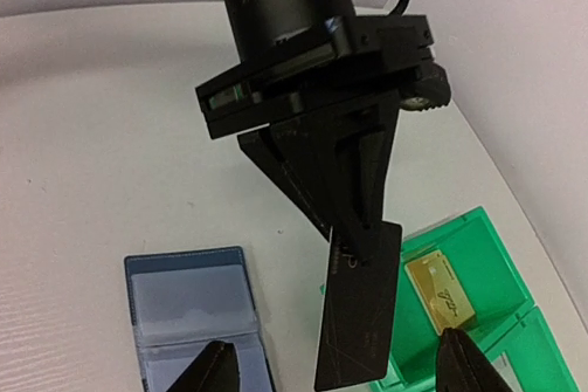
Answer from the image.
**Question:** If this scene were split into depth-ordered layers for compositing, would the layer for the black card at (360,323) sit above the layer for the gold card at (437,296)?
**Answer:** yes

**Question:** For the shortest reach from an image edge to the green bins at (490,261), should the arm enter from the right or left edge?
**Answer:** right

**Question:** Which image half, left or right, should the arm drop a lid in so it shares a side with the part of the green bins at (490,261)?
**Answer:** right

